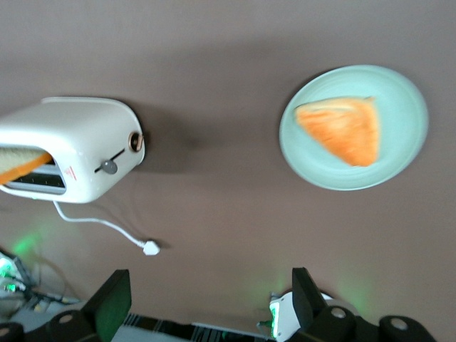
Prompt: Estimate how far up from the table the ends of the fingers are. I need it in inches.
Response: 13.2

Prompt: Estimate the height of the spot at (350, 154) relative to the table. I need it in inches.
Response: 1.4

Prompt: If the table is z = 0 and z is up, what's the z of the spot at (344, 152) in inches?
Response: 1.5

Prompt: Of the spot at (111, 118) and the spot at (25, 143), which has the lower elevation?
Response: spot at (111, 118)

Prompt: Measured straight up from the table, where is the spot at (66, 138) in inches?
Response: 5.9

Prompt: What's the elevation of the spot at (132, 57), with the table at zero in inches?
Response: 0.0

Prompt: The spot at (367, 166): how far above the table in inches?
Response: 0.9

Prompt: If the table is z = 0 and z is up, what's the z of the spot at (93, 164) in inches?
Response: 5.7

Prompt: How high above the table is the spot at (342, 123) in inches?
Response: 1.6

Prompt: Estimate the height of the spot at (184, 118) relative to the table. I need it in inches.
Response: 0.0

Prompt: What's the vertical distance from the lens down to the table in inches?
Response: 17.1

